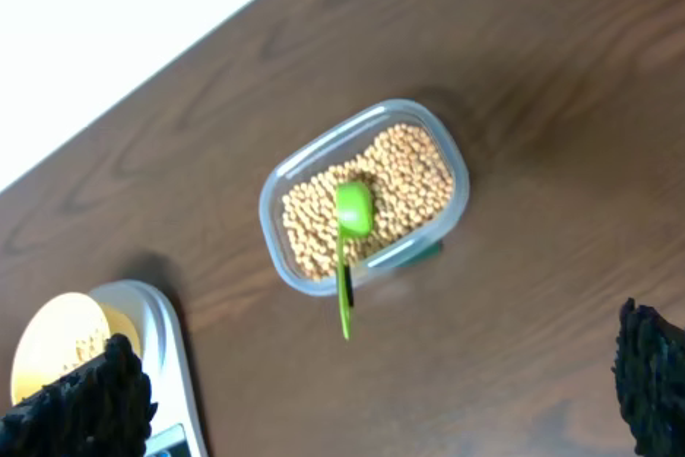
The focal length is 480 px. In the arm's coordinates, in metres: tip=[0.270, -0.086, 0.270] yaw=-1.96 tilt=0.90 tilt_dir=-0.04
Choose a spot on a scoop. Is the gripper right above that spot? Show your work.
Scoop: pixel (354, 194)
Going straight down, the gripper lands at: (519, 393)
Gap right in the image ≈ -0.098 m
Gap up in the image ≈ 0.139 m
Image right, in the arm's axes = (cos(yaw), sin(yaw)) = (cos(-1.96), sin(-1.96)) = (-0.379, -0.925)
Image up, in the arm's axes = (-sin(yaw), cos(yaw)) = (0.925, -0.379)
Move = gap right × image right + gap up × image up = -0.098 × (-0.379, -0.925) + 0.139 × (0.925, -0.379) = (0.166, 0.038) m
New position = tip + move = (0.270, -0.086) + (0.166, 0.038) = (0.436, -0.048) m
Length of the move = √(0.166² + 0.038²) = 0.170 m
Lined up (within 0.02 m)? 0.170 ≥ 0.02, so no
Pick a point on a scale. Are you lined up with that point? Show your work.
Scale: pixel (174, 443)
Going straight down, the gripper lands at: (519, 393)
Gap right in the image ≈ -0.291 m
Gap up in the image ≈ -0.044 m
Image right, in the arm's axes = (cos(yaw), sin(yaw)) = (cos(-1.96), sin(-1.96)) = (-0.379, -0.925)
Image up, in the arm's axes = (-sin(yaw), cos(yaw)) = (0.925, -0.379)
Move = gap right × image right + gap up × image up = -0.291 × (-0.379, -0.925) + (-0.044) × (0.925, -0.379) = (0.070, 0.286) m
New position = tip + move = (0.270, -0.086) + (0.070, 0.286) = (0.340, 0.200) m
Length of the move = √(0.070² + 0.286²) = 0.294 m
Lined up (within 0.02 m)? 0.294 ≥ 0.02, so no
